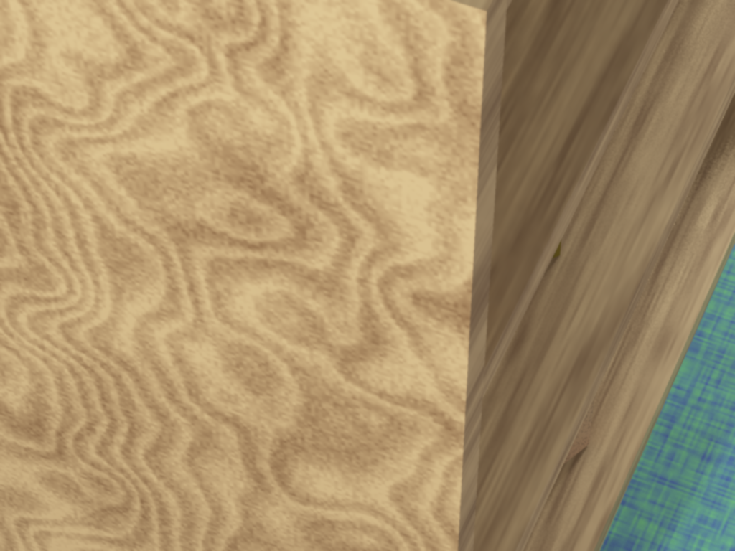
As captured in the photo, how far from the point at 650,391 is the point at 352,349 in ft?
1.451

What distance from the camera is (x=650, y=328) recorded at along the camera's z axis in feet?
3.993

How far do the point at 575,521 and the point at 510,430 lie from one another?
186 mm

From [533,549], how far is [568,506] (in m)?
0.028

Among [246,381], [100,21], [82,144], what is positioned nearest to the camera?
[100,21]

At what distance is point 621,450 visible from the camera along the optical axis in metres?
1.174

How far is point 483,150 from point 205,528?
25.0 centimetres

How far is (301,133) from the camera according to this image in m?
0.707

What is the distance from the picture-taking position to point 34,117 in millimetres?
752

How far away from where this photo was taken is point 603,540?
3.805ft

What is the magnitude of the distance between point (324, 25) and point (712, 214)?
61.7 centimetres

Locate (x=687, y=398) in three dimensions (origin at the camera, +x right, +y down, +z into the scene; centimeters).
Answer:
(14.8, 5.7, 121.1)

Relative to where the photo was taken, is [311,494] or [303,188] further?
[311,494]

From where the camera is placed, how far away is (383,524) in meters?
0.841

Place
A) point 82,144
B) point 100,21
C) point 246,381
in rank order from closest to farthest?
point 100,21 → point 82,144 → point 246,381

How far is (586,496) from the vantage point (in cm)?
115.9

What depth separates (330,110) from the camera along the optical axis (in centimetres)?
69.5

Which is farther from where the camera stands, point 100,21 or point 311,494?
point 311,494

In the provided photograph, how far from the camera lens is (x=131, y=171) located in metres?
0.753

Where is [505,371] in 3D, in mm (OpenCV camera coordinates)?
(52, 36, 992)

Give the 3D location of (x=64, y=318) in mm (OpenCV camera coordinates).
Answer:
(-96, 14, 826)

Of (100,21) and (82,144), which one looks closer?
(100,21)

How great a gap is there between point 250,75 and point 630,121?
399mm
